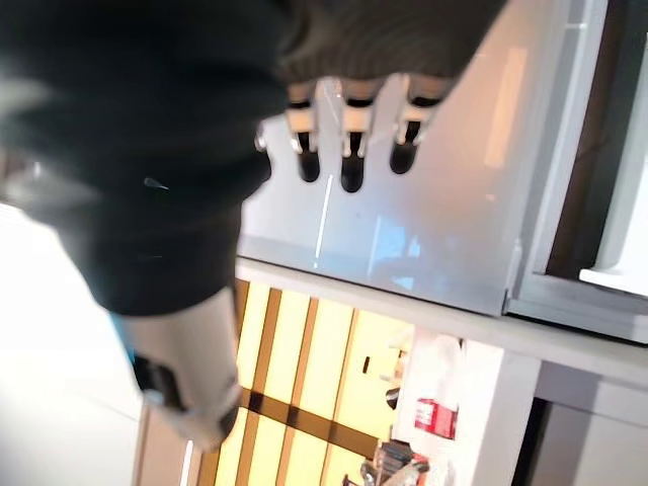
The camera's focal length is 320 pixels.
(1) Which is further into the scene, the surface at <295, 132> or the surface at <352, 411>?
A: the surface at <352, 411>
B: the surface at <295, 132>
Solution: A: the surface at <352, 411>
(2) Determine the distance from the surface at <49, 425> to the surface at <338, 390>.
A: 73 inches
B: 36 inches
Solution: B: 36 inches
(3) At what distance from the camera does the surface at <145, 368> appear? Round it.
Solution: 3 inches.
(4) Where along the depth axis is the surface at <532, 385>, counting from the camera?
A: 7 inches
B: 30 inches
C: 15 inches
Solution: C: 15 inches
